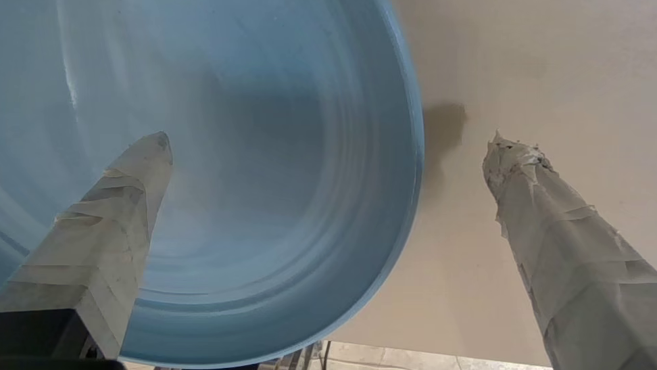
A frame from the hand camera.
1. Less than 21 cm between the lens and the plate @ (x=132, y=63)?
yes
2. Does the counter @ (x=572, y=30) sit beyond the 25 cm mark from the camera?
no
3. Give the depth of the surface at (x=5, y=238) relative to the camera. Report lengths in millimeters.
161
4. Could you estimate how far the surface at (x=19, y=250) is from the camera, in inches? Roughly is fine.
6
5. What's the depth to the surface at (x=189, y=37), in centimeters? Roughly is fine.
14
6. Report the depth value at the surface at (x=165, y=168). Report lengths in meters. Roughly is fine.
0.13
